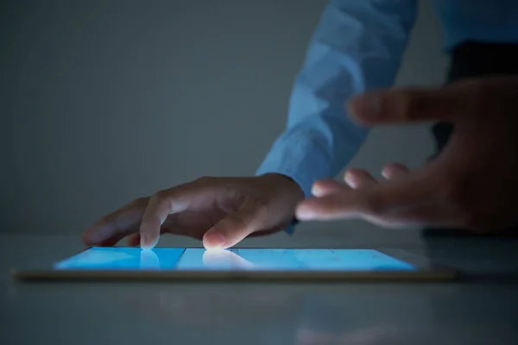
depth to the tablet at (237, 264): 0.405 metres
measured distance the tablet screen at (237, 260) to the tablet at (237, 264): 0.020 metres
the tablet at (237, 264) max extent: 0.237 metres
